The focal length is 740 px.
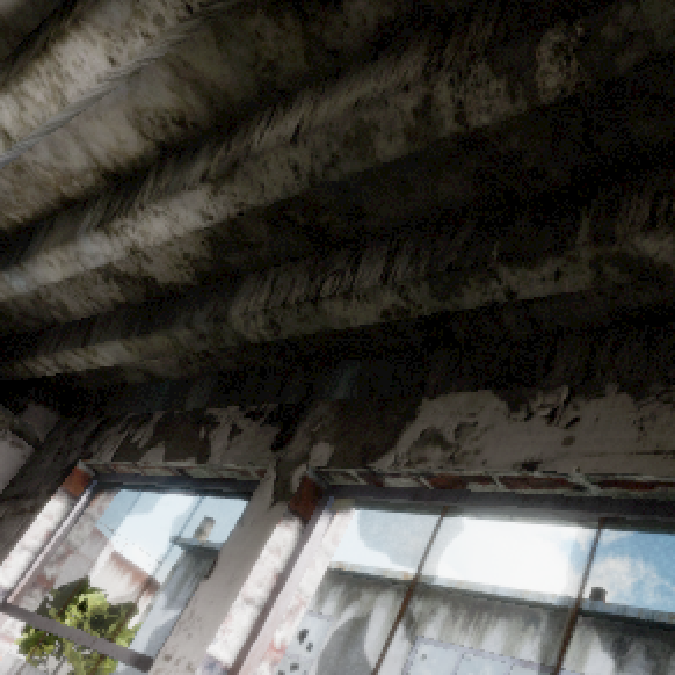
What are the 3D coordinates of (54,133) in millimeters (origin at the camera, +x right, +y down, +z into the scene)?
(-1005, -728, 2783)

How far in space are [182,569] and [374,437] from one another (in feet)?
66.7

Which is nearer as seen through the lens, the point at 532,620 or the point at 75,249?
the point at 75,249

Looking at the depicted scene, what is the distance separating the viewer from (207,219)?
2.45 metres

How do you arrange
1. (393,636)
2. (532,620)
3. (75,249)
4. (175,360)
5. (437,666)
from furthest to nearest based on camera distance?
(437,666)
(393,636)
(532,620)
(175,360)
(75,249)

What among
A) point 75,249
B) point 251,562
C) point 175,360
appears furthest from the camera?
point 175,360

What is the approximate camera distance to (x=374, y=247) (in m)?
2.39

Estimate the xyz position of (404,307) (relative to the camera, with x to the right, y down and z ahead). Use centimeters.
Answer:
(22, -9, 232)

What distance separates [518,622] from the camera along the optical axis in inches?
524

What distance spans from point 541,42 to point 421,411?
56.2 inches

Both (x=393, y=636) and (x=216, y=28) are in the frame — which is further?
(x=393, y=636)

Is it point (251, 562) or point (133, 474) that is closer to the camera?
point (251, 562)

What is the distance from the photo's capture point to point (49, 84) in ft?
7.53

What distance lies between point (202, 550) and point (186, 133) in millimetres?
20450

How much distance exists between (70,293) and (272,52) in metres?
2.17

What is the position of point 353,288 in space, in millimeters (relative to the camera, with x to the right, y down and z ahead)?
(60, -152, 2379)

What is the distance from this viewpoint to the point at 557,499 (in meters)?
2.11

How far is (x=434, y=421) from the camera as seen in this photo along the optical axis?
2.52 m

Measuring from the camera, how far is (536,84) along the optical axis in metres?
1.53

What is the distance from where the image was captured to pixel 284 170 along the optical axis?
2097mm

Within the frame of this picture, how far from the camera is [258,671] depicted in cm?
255

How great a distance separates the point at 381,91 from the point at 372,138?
12 centimetres

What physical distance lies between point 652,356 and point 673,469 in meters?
0.40
